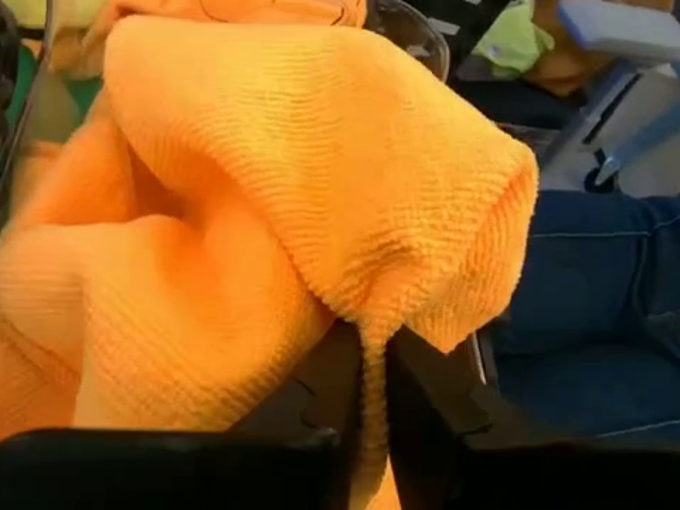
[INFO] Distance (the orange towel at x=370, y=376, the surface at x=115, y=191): 10 centimetres
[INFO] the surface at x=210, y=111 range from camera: 11 centimetres
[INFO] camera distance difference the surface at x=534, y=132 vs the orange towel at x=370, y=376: 97 centimetres
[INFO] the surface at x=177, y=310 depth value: 10 centimetres
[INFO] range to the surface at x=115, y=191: 14 centimetres
